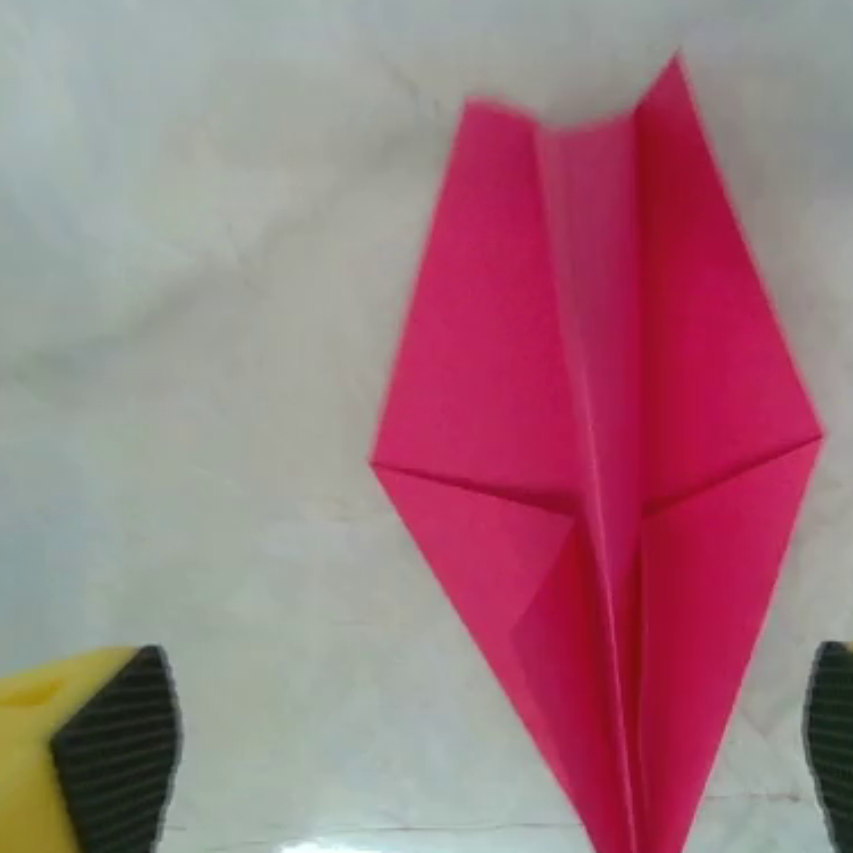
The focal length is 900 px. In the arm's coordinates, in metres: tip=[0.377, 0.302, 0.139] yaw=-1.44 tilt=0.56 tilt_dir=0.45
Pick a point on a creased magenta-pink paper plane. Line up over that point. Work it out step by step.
Creased magenta-pink paper plane: at (601, 440)
Going straight down, the gripper lands at: (589, 537)
Gap right in the image ≈ 0.003 m
Gap up in the image ≈ 0.023 m
Image right, in the arm's axes = (cos(yaw), sin(yaw)) = (cos(-1.44), sin(-1.44)) = (0.130, -0.991)
Image up, in the arm's axes = (-sin(yaw), cos(yaw)) = (0.991, 0.130)
Move = gap right × image right + gap up × image up = 0.003 × (0.130, -0.991) + 0.023 × (0.991, 0.130) = (0.023, 0.000) m
Target = tip + move = (0.377, 0.302) + (0.023, 0.000) = (0.400, 0.302) m
Length of the move = √(0.023² + 0.000²) = 0.023 m
Lined up already (within 0.02 m)? 0.023 ≥ 0.02, so no
